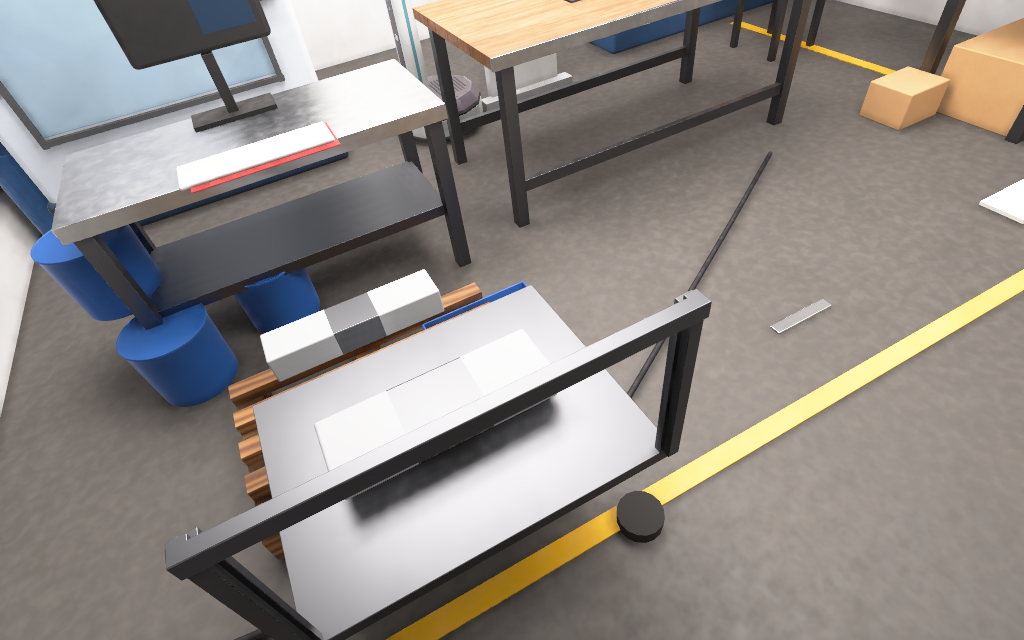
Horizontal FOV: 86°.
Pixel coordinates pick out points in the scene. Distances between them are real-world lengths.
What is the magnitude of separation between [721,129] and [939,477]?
7.413 ft

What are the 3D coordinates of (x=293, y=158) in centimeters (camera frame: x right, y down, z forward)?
(-73.7, -54.4, 185.9)

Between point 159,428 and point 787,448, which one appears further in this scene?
point 159,428

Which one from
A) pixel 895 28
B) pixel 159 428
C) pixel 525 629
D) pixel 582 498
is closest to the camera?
pixel 582 498

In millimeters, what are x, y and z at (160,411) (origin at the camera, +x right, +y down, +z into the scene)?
(-1392, 362, 2184)

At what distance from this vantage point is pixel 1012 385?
6.068 ft

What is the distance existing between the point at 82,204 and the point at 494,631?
6.128ft

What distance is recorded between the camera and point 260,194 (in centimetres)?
331.3

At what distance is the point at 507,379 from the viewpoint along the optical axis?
53.59 inches

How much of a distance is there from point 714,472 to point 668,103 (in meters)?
2.646

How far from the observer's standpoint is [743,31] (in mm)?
4274

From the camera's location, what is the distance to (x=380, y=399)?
1361 mm

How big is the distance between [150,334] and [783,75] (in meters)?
3.310

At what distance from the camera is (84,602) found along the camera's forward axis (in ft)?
5.500

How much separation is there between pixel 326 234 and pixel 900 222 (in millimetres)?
2551

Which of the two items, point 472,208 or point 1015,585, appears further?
point 472,208

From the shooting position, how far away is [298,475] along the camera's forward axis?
1.373m

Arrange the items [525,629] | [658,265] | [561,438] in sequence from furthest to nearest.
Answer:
[658,265] > [525,629] > [561,438]

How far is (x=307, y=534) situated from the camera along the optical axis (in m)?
1.261

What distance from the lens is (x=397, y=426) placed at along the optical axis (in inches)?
51.11

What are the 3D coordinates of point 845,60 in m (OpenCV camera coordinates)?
(2.236, -1.740, 3.698)

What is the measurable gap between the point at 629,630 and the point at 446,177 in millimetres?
1737

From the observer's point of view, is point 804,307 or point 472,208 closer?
point 804,307
